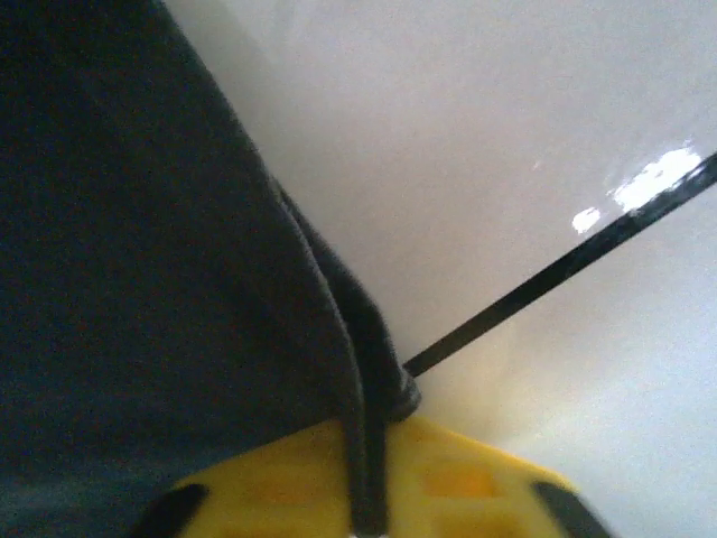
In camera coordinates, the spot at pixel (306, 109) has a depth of 62 mm.
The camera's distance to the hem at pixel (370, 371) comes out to 81 mm.
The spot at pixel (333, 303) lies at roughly 74 mm from the camera.
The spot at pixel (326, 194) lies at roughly 68 mm from the camera.
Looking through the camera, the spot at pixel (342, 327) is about 76 mm away.
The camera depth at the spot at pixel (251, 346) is 80 mm.
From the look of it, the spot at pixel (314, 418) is 87 mm from the camera.
